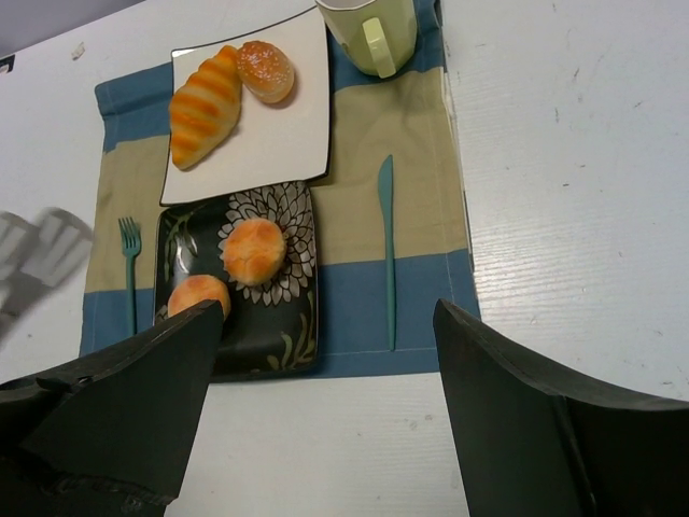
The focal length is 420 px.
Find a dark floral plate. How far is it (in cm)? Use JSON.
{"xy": [271, 325], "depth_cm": 42.1}
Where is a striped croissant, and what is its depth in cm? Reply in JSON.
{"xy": [207, 105], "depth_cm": 46.5}
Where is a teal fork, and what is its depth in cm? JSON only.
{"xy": [130, 232], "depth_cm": 52.0}
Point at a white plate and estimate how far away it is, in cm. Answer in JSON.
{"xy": [276, 144], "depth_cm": 46.8}
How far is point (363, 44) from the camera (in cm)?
39.2
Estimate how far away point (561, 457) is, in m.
0.067
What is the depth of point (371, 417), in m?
0.378
